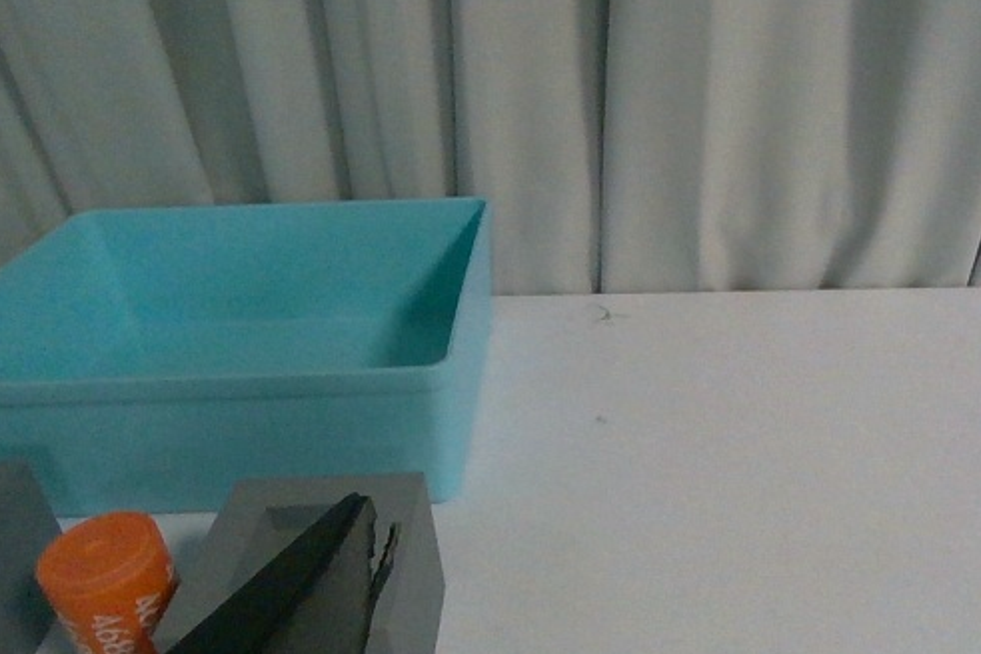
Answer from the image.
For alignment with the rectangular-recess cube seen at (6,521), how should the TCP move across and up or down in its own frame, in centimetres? Left: 28.9 centimetres, down: 19.8 centimetres.
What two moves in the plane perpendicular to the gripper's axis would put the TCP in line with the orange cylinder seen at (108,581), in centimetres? Left: 21.2 centimetres, down: 18.6 centimetres.
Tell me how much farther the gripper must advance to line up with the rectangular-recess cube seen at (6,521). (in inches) 7.8 inches.
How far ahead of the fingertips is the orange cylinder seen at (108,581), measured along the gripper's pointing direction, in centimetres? 15.2 centimetres.
